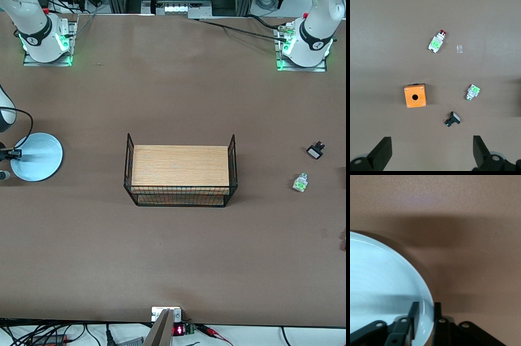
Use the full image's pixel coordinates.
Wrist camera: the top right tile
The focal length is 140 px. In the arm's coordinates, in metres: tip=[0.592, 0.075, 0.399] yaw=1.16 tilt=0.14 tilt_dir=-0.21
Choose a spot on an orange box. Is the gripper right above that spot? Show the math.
Orange box: at (415, 96)
Where the gripper would land: (436, 79)
Offset right in the picture ~ -0.080 m
Offset up in the picture ~ -0.050 m
Picture right, in the arm's axes = (cos(yaw), sin(yaw)) = (cos(1.16), sin(1.16)) = (0.399, 0.917)
Picture up, in the arm's axes = (-sin(yaw), cos(yaw)) = (-0.917, 0.399)
Move = offset right * picture right + offset up * picture up = -0.080 * (0.399, 0.917) + (-0.050) * (-0.917, 0.399) = (0.014, -0.093) m
Goal = tip + move = (0.592, 0.075) + (0.014, -0.093) = (0.606, -0.018) m
Length of the move = sqrt(0.014**2 + (-0.093)**2) = 0.094 m
Lined up (within 0.02 m)? 0.094 >= 0.02, so no
